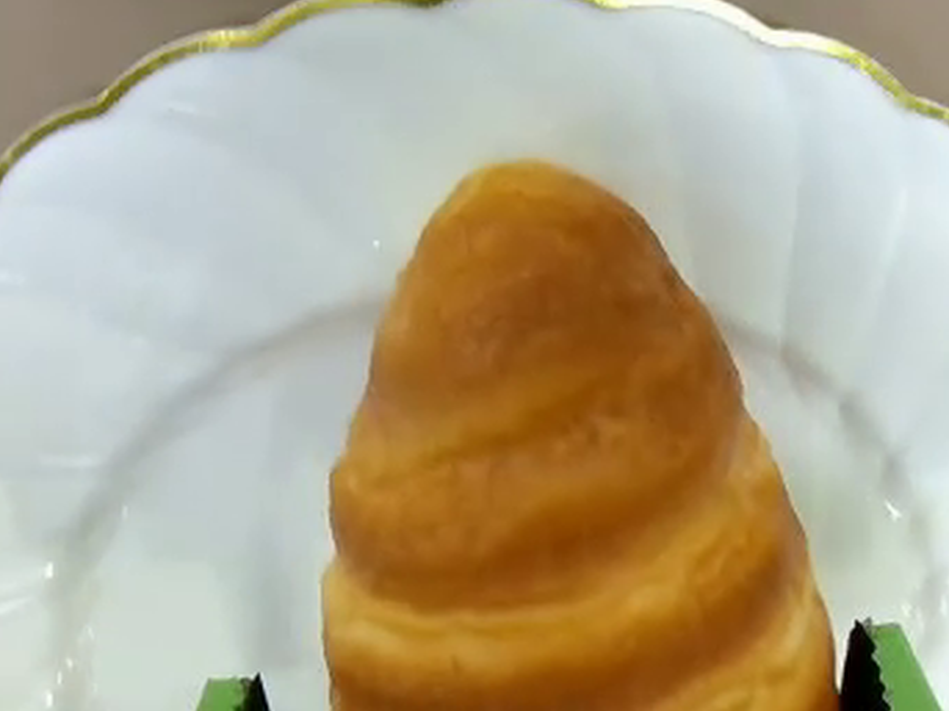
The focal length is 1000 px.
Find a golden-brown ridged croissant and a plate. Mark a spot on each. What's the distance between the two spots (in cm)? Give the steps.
Golden-brown ridged croissant: at (579, 659), depth ≈ 10.5 cm
Plate: at (106, 377), depth ≈ 12.5 cm
Gap in the image plane ≈ 6.7 cm
Depth gap = 12.5 − 10.5 = 2.0 cm
Straight-line distance = √(gap in the image plane² + depth gap²) = √(6.7² + 2.0²) = 7.0 cm
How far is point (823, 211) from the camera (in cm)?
11.7
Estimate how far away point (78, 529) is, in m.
0.14
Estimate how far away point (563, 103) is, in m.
0.11
